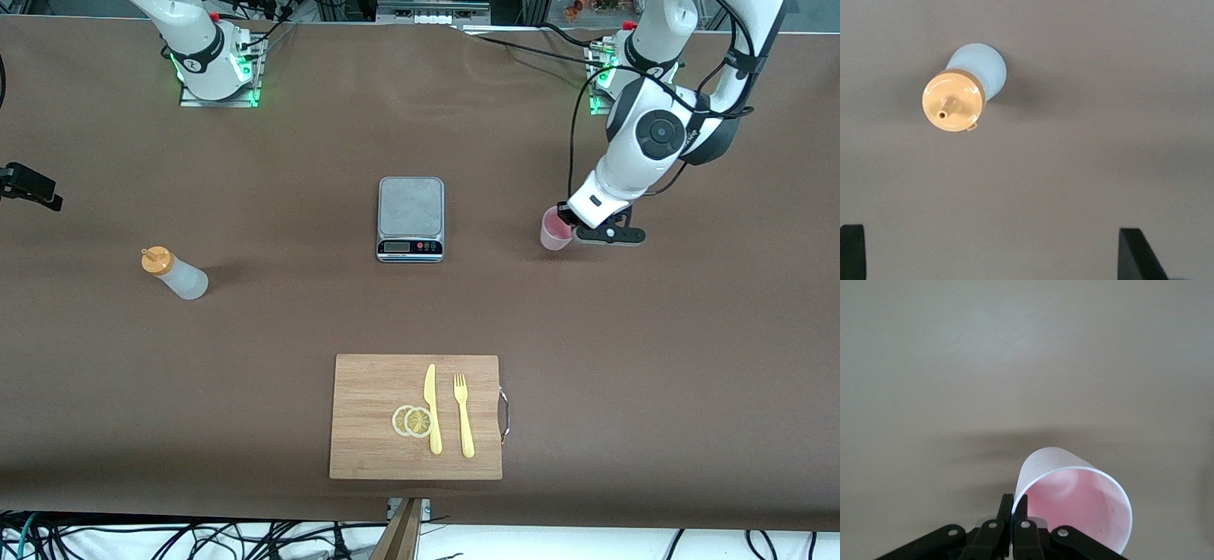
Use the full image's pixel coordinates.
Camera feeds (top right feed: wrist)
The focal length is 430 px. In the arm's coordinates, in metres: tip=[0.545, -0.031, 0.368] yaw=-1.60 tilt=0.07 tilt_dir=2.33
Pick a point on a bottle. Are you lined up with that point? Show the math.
Bottle: at (962, 93)
Where the gripper would land: (1026, 79)
Error right in the image ≈ -0.050 m
Error up in the image ≈ 0.015 m, after correcting for the viewing angle (in raw pixels, the point is below the landing spot)
Image right, in the arm's axes = (cos(yaw), sin(yaw)) = (cos(-1.60), sin(-1.60)) = (-0.029, -1.000)
Image up, in the arm's axes = (-sin(yaw), cos(yaw)) = (1.000, -0.029)
Move = error right × image right + error up × image up = -0.050 × (-0.029, -1.000) + 0.015 × (1.000, -0.029) = (0.016, 0.050) m
Target = tip + move = (0.545, -0.031) + (0.016, 0.050) = (0.561, 0.019) m
Length of the move = √(0.016² + 0.050²) = 0.052 m
Lined up (within 0.02 m)? 0.052 ≥ 0.02, so no
